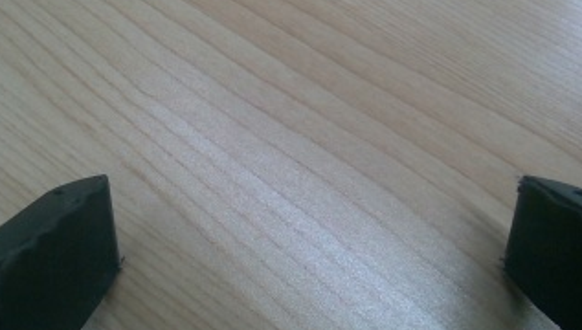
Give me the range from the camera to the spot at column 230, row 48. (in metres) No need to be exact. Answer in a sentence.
In this image, the depth of the spot at column 230, row 48 is roughly 0.13 m.

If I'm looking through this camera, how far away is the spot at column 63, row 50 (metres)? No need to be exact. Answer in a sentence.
The z-distance from the camera to the spot at column 63, row 50 is 0.12 m.

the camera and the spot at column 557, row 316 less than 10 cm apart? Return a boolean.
True

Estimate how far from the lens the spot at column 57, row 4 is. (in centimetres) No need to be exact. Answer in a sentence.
The camera is separated from the spot at column 57, row 4 by 13 cm.

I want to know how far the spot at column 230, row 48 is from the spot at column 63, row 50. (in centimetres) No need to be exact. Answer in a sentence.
The Euclidean distance from the spot at column 230, row 48 to the spot at column 63, row 50 measures 5 cm.

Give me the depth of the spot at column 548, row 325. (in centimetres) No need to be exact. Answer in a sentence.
The distance from the camera to the spot at column 548, row 325 is 9 cm.

